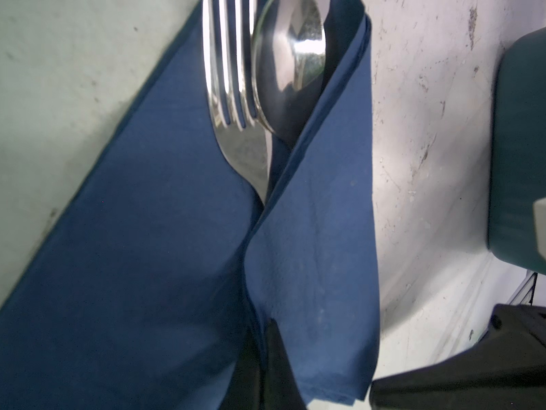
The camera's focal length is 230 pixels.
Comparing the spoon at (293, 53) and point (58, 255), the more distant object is the spoon at (293, 53).
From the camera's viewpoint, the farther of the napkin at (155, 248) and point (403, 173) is point (403, 173).
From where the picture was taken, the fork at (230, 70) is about 8 cm away.
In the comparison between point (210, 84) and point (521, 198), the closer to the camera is point (210, 84).
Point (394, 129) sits 14 cm from the camera.
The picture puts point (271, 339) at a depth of 8 cm.
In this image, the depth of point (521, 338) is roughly 12 cm.
